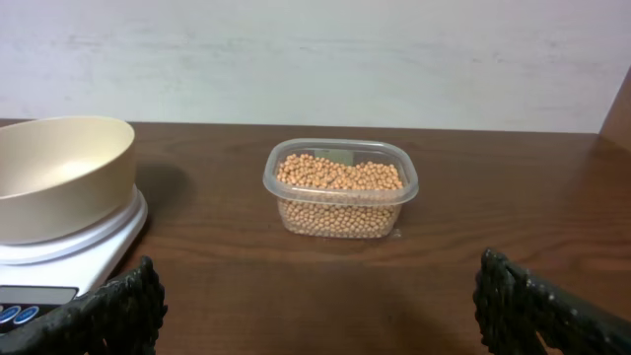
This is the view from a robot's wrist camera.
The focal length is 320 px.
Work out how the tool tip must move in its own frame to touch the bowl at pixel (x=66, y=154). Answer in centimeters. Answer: In the end effector's own frame, reaching the bowl at pixel (x=66, y=154) takes a move of 28.6 cm to the left, 5.8 cm down and 26.9 cm forward.
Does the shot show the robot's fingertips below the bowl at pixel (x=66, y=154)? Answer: Yes.
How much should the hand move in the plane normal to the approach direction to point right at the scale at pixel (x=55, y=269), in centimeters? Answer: Move 23.0 cm to the left and 12.2 cm down.
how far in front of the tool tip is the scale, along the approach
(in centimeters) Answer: That'd be 14.8 cm.
